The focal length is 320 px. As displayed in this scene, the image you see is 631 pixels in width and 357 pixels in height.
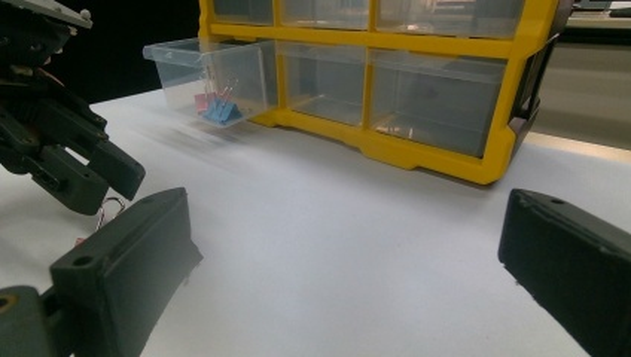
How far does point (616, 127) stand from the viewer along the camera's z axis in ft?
2.570

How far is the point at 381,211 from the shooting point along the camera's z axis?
0.254 meters

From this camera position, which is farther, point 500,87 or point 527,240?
point 500,87

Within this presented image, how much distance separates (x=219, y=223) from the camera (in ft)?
0.799

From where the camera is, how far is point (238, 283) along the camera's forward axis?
0.633 ft

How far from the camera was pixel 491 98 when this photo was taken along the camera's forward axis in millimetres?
254

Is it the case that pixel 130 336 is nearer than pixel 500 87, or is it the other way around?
pixel 130 336

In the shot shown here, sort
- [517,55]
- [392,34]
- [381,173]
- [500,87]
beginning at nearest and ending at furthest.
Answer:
[517,55] → [500,87] → [392,34] → [381,173]

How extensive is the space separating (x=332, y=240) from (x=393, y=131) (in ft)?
0.479

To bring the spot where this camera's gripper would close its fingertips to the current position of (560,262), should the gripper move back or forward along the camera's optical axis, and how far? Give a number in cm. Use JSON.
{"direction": "back", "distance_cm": 4.5}

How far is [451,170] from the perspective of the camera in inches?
11.04

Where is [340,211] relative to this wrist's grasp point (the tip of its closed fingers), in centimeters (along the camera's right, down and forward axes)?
(1.1, 2.0, 14.2)

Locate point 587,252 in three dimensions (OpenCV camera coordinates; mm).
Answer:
(52, 14, 61)

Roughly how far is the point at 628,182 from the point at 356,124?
0.247 meters

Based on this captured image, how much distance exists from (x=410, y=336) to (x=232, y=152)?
0.258 meters

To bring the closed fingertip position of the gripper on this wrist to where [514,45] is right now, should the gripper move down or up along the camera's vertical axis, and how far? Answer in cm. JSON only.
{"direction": "up", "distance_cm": 9.8}

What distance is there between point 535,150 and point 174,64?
1.294 ft

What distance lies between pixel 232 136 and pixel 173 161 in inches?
3.21

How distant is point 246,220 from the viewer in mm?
247

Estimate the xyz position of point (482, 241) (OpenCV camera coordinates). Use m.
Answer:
(0.115, 0.044, 0.221)

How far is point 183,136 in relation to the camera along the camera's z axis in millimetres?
395

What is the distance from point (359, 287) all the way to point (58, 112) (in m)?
0.228

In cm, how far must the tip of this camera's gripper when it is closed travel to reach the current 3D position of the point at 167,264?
5.8

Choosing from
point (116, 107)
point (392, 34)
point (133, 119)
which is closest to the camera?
point (392, 34)

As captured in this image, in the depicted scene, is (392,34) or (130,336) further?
(392,34)

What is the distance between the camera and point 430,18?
25.8cm

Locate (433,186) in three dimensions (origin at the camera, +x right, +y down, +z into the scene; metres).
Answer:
(0.105, 0.008, 0.284)
